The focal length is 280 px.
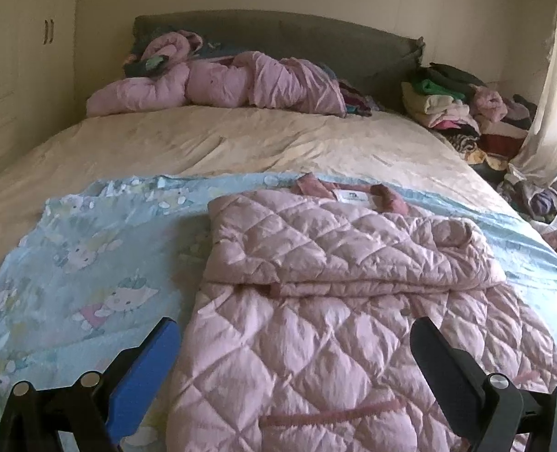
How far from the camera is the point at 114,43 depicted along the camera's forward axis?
5.648 ft

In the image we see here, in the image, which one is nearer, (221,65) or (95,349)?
(95,349)

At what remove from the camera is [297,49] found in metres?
1.689

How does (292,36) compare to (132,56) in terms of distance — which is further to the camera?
(292,36)

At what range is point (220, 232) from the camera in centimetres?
38.7

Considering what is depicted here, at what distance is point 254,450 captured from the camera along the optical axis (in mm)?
182

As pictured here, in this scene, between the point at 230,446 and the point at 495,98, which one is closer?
the point at 230,446

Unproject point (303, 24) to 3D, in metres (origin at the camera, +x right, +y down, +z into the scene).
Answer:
(0.154, -1.431, 1.633)

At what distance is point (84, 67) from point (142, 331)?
2.695 metres

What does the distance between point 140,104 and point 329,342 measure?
139.1cm

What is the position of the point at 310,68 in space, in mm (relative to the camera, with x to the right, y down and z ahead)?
(145, -785, 1247)

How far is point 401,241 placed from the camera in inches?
15.48

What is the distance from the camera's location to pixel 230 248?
0.364 metres

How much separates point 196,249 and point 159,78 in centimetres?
123.0

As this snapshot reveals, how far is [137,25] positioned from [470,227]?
2.371 m

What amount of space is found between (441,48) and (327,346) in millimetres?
2563

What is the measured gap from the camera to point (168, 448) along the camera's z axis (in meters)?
0.179

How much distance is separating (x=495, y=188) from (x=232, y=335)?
1.898 meters

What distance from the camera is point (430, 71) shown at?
1.464 metres

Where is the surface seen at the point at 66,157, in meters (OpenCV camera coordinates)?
(-0.731, -0.249, 0.757)

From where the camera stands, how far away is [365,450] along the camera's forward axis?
0.181 metres

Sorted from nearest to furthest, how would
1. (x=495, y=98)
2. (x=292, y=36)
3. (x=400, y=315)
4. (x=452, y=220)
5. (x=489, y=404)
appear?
(x=489, y=404) → (x=400, y=315) → (x=452, y=220) → (x=495, y=98) → (x=292, y=36)

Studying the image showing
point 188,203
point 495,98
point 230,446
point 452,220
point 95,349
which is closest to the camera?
point 230,446
